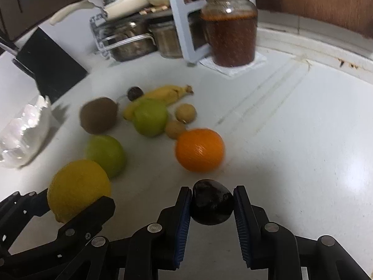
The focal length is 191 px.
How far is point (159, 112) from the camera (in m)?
0.218
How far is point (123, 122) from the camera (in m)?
0.272
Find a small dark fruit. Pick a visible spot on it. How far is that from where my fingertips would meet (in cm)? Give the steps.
Where the fingertips would meet: pixel (213, 193), depth ≈ 12.9 cm
Small dark fruit: pixel (212, 201), depth ≈ 10.7 cm
Ahead = object depth - fingertip depth = 10.7 - 12.9 = -2.2 cm
Right of the fingertips ≈ -0.1 cm
Down from the fingertips ≈ -0.1 cm
Total distance = sqrt(ahead^2 + right^2 + down^2) = sqrt((-2.2)^2 + (-0.1)^2 + (-0.1)^2) = 2.2 cm
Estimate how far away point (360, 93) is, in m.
0.247
